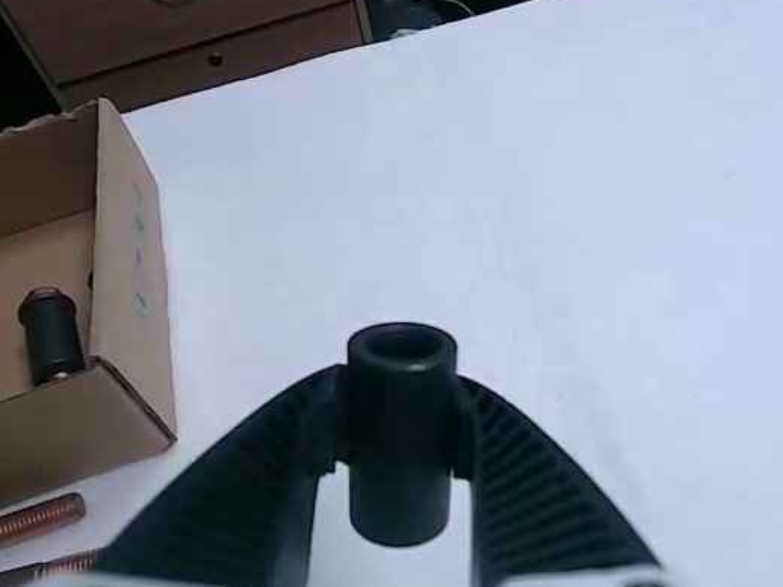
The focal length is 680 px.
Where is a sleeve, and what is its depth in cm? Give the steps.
Pixel: (402, 453)
Edges: (401, 547), (409, 323)
Size in pixels = √((409 - 401)² + (547 - 323)²) = 224 px
True size ≈ 4.2 cm
Distance = focal length × true size / size in pixels = 680 × 4.2 / 224 = 12.8 cm
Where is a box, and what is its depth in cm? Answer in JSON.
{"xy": [115, 254], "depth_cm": 22.3}
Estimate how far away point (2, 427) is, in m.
0.194
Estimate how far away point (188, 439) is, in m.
0.228
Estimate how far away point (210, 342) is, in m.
0.252
